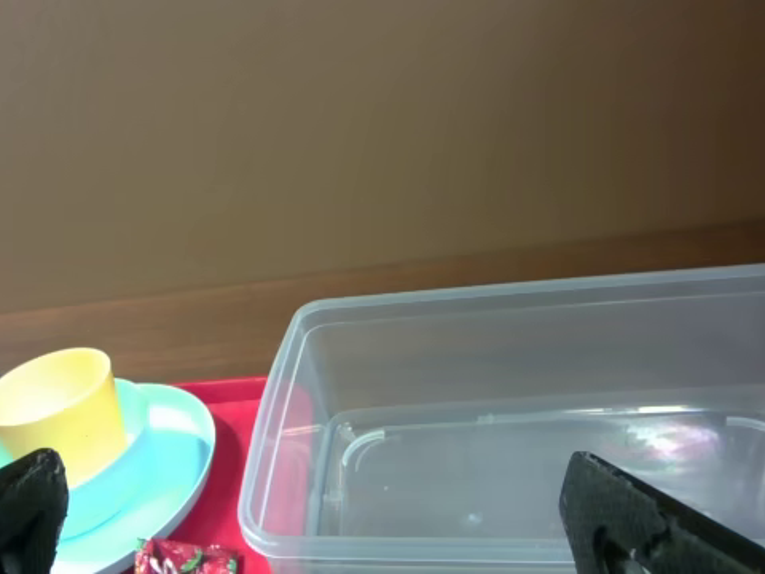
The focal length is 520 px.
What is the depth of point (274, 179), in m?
0.58
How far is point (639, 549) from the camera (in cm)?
7.3
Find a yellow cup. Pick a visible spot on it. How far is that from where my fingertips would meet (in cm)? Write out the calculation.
Where the fingertips would meet: at (312, 475), depth: about 9.5 cm
Yellow cup: at (48, 407), depth: about 31.3 cm
Ahead = object depth - fingertip depth = 31.3 - 9.5 = 21.8 cm
Right of the fingertips: about -16.1 cm
Down from the fingertips: about 3.9 cm
Total distance = sqrt(ahead^2 + right^2 + down^2) = sqrt(21.8^2 + (-16.1)^2 + 3.9^2) = 27.4 cm
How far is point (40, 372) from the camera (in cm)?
33.0
